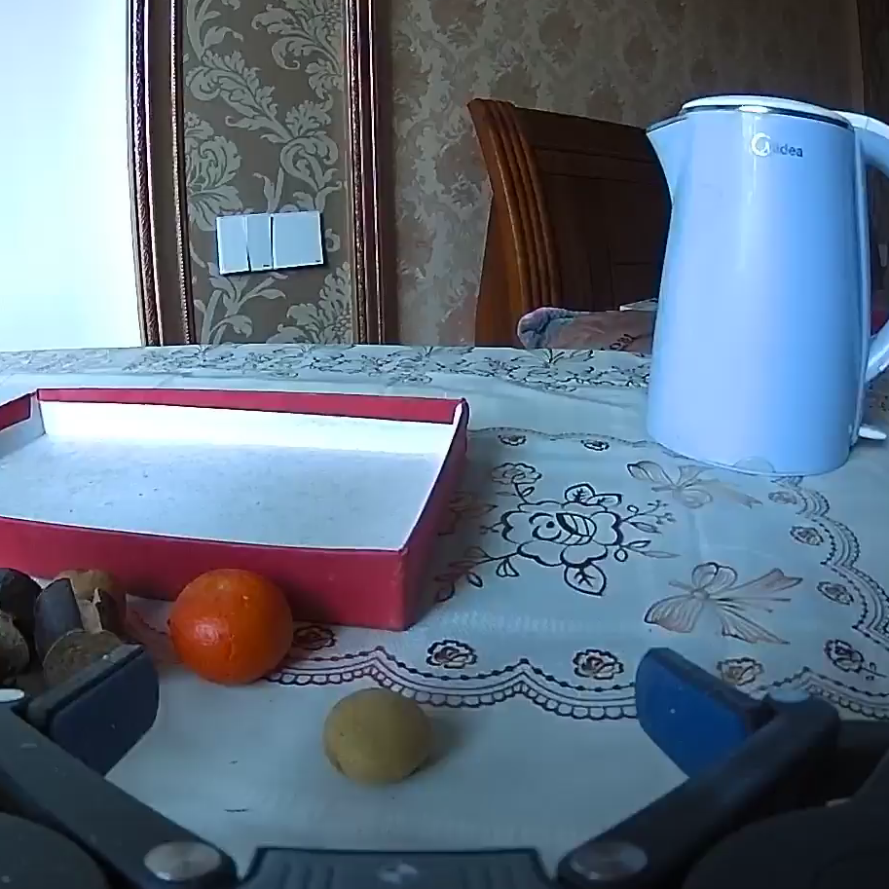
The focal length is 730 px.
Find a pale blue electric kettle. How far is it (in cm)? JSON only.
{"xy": [768, 288], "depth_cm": 38.5}
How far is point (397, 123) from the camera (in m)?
1.200
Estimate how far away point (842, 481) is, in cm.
38.5
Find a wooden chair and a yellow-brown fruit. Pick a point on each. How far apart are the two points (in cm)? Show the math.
Wooden chair: at (564, 220), depth ≈ 130.2 cm
Yellow-brown fruit: at (377, 733), depth ≈ 19.2 cm
Gap across the image ≈ 64.7 cm
Depth gap = 130.2 - 19.2 = 111.0 cm
Total distance = √(gap across the image² + depth gap²) = √(64.7² + 111.0²) = 128.5 cm
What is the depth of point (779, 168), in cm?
35.8
